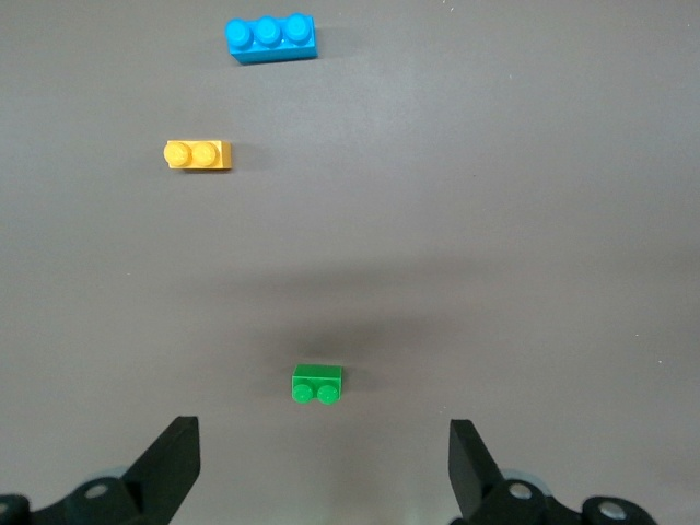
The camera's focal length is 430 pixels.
how wide would u say the small green two-stud brick at (319, 382) is
6.1 cm

Estimate the distance between the camera and the blue brick at (268, 38).
44.2 cm

Guess how far the small green two-stud brick at (319, 382) is from the lens.
53.7 cm

Estimate how far the yellow block at (183, 153) lies from the small green two-stud brick at (319, 382) in the physical scene.
31.7 cm

